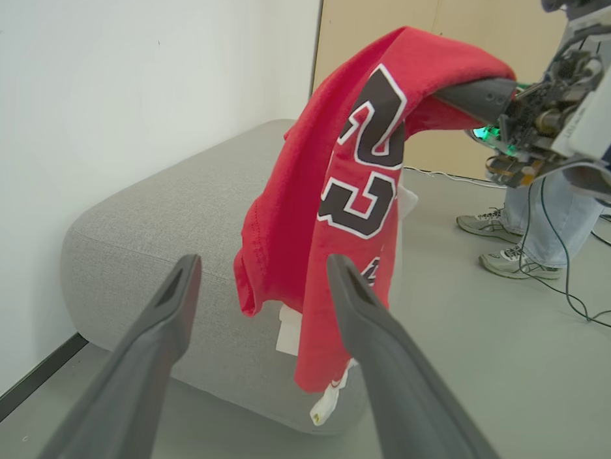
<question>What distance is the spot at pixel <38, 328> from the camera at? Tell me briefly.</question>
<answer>In camera coordinates, the spot at pixel <38, 328> has a depth of 52.5cm.</answer>
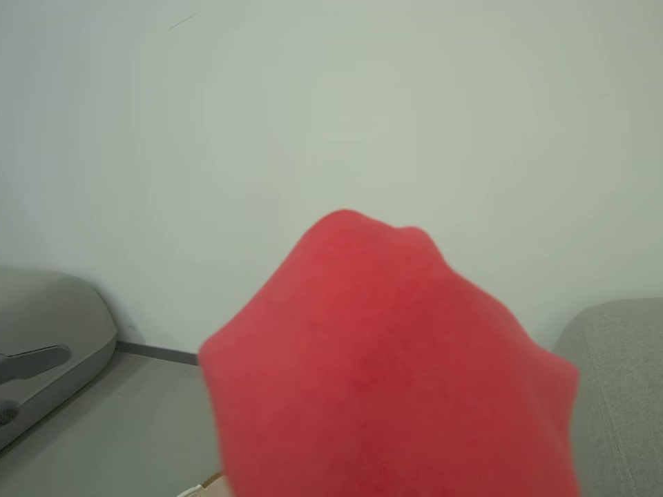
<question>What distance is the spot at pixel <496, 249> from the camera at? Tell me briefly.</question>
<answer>In camera coordinates, the spot at pixel <496, 249> has a depth of 50.4cm.</answer>
